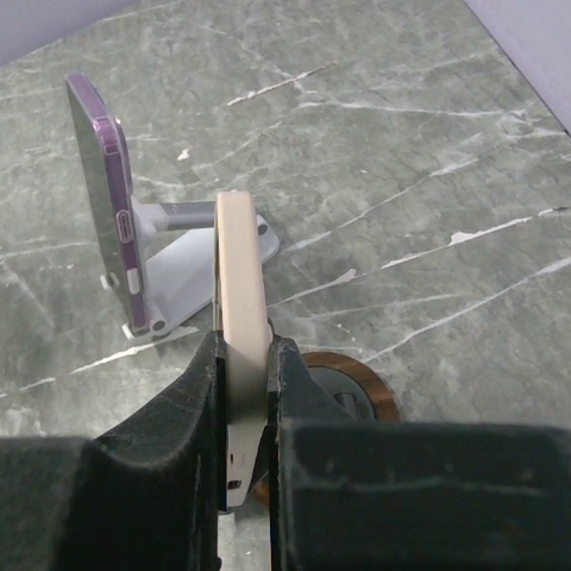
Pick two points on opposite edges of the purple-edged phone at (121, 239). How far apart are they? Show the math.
Physical span ~ 15.5 cm
Edge pixels: (88, 80), (141, 335)
Span in the image = sqrt((141 - 88)**2 + (335 - 80)**2) = 260 px
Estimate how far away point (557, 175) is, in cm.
32.1
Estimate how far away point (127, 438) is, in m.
0.075
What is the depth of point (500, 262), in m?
0.304
